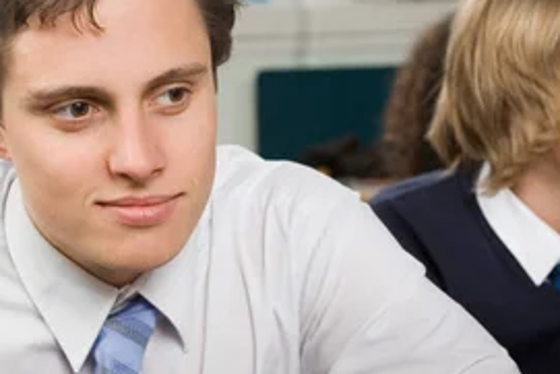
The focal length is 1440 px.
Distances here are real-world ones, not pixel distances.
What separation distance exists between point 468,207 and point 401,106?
42.4 inches

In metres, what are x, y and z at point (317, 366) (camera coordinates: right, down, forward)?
(0.04, 0.17, 1.37)

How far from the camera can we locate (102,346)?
1.26 meters

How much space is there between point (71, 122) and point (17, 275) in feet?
0.61

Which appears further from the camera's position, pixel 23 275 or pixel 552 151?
pixel 552 151

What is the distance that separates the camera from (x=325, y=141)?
5298 mm

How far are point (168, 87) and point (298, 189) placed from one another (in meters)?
0.27

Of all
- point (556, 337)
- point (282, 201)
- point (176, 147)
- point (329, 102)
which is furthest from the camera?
point (329, 102)

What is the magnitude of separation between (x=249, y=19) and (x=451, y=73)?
3562mm

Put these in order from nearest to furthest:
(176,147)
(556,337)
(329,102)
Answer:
(176,147) → (556,337) → (329,102)

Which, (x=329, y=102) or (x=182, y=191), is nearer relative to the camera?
(x=182, y=191)

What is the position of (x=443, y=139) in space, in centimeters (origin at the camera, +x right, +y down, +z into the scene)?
(22, -7, 201)

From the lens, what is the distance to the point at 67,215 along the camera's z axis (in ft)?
3.95

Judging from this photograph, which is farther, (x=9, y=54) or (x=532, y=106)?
(x=532, y=106)

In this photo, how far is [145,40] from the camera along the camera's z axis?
3.87 ft

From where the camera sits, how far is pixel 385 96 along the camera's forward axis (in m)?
5.38

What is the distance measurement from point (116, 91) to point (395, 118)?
178 cm

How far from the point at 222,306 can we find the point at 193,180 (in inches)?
8.0

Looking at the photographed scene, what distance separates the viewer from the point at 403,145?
9.28 feet

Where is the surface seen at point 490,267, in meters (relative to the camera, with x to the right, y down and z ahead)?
(0.25, 0.10, 1.73)

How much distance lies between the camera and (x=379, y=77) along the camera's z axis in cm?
542

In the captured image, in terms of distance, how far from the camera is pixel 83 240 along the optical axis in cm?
120

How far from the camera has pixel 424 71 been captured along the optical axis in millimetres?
2793
